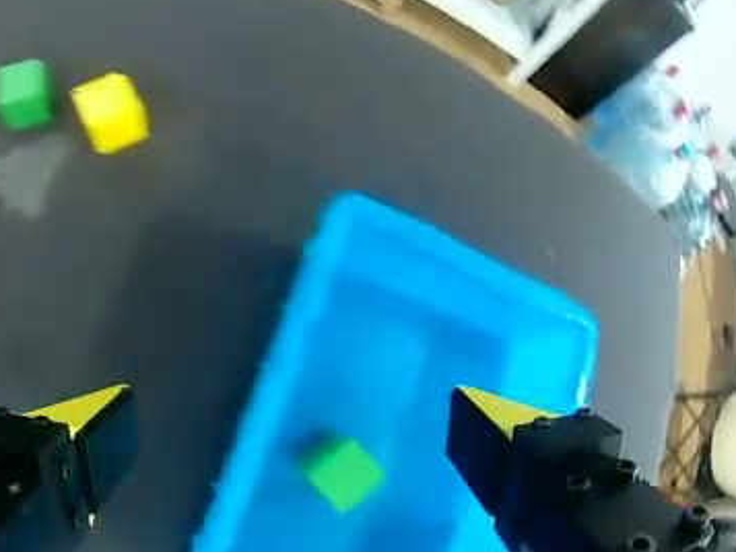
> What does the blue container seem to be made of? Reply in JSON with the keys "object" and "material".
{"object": "blue container", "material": "plastic"}
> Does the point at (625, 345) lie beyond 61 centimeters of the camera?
No
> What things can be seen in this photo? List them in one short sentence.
There are two green cubes, a yellow cube, a blue bin, a dark table, gripper fingers and some clear bottles in the background.
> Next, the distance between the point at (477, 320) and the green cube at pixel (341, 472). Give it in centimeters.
About 12.4 centimeters
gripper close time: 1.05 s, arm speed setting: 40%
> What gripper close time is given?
The gripper close time is 1.05 s.
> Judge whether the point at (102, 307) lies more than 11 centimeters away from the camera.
Yes
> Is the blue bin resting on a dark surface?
Yes, it is.
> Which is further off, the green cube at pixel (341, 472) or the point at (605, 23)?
The point at (605, 23)
